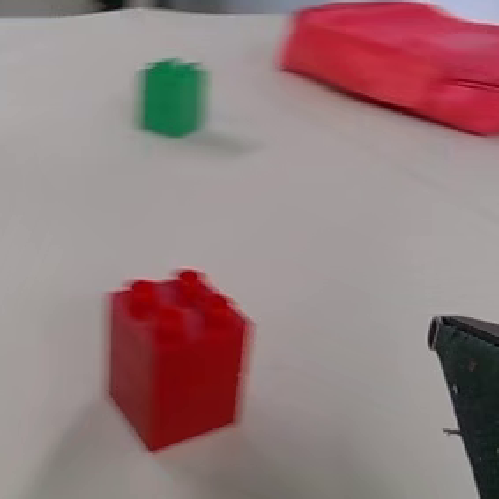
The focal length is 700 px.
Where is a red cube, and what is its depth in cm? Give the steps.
Location: (177, 360)
Edges: (177, 444), (181, 271)
Size in pixels = sqrt((181 - 177)^2 + (444 - 271)^2) = 173 px
Physical size: about 5.0 cm
Distance = focal length * physical size / size in pixels = 700 * 5.0 / 173 = 20.2 cm
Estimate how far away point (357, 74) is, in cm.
53.5
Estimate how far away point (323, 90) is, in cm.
56.3
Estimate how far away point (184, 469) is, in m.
0.19
